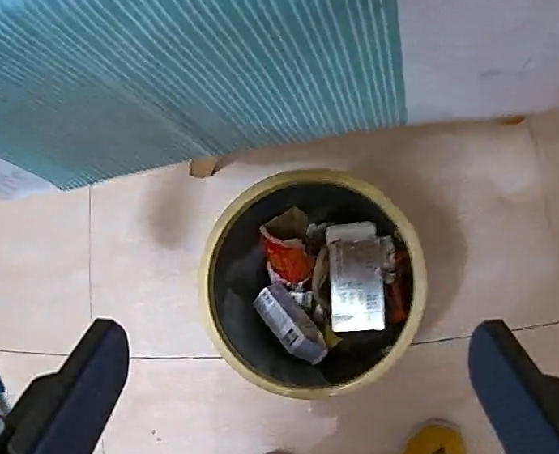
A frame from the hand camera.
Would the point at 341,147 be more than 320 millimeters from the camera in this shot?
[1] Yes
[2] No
[1]
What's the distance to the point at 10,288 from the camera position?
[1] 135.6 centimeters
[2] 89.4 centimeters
[2]
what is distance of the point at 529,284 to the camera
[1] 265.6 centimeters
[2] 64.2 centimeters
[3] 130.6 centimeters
[2]
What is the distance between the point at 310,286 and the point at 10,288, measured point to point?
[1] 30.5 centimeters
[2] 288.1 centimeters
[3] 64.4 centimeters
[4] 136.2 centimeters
[3]
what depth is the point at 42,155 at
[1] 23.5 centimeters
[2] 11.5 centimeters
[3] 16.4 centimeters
[1]
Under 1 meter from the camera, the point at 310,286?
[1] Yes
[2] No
[1]
